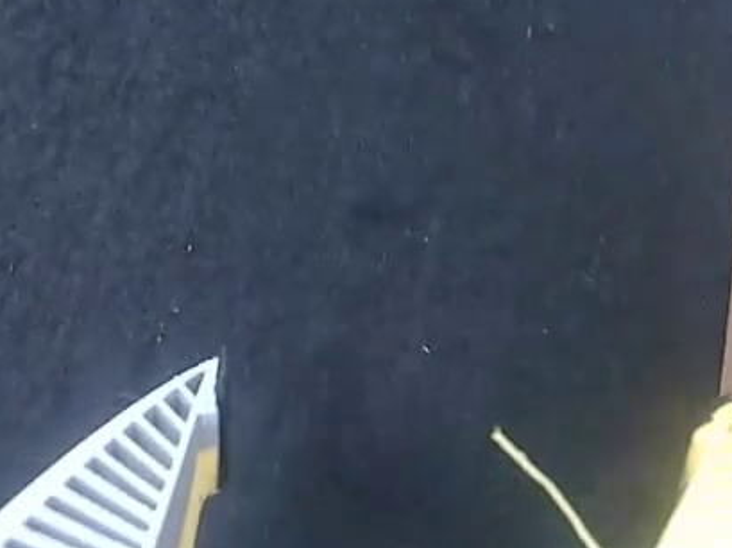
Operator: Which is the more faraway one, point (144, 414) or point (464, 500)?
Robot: point (464, 500)
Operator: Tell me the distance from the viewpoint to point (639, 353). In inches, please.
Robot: 6.8
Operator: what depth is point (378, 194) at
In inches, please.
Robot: 6.8
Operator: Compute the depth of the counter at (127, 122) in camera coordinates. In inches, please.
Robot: 6.6
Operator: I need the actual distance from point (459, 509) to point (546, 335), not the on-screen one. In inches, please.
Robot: 1.6
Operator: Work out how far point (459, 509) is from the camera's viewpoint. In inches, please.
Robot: 6.2
